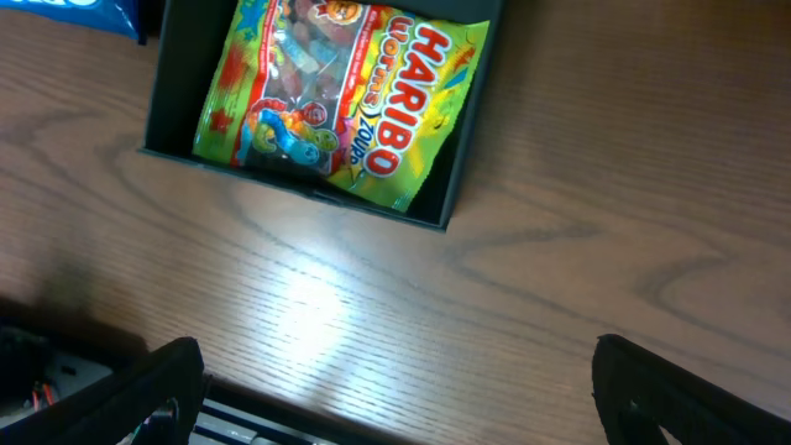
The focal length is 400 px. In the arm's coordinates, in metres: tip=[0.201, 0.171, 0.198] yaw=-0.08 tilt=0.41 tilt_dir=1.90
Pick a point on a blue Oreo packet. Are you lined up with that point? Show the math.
Blue Oreo packet: pixel (116, 22)
Going straight down, the gripper lands at: (440, 252)
Error right in the image ≈ -0.246 m
Error up in the image ≈ 0.172 m
Image right, in the arm's axes = (cos(yaw), sin(yaw)) = (cos(-0.08), sin(-0.08)) = (0.997, -0.080)
Image up, in the arm's axes = (-sin(yaw), cos(yaw)) = (0.080, 0.997)
Move = error right × image right + error up × image up = -0.246 × (0.997, -0.080) + 0.172 × (0.080, 0.997) = (-0.232, 0.191) m
Target = tip + move = (0.201, 0.171) + (-0.232, 0.191) = (-0.031, 0.362) m
Distance to move = √((-0.232)² + 0.191²) = 0.301 m
Lined up (within 0.02 m)? 0.301 ≥ 0.02, so no
